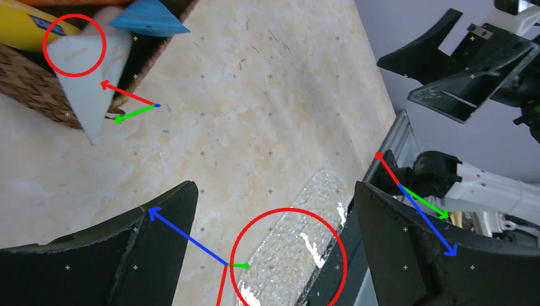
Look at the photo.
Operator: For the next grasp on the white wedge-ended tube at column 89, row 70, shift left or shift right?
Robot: It's left for the white wedge-ended tube at column 89, row 70.
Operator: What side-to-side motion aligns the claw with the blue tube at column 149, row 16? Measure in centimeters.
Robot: For the blue tube at column 149, row 16: 8.2 cm to the left.
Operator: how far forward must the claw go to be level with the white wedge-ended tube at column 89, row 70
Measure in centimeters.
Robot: Approximately 3.6 cm.
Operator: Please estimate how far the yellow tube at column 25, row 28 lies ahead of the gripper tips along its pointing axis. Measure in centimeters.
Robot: Roughly 6.4 cm ahead of the tips.
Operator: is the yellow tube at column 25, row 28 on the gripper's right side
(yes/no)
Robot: No
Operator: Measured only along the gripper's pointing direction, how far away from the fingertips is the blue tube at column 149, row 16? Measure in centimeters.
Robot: 10.1 cm or so.
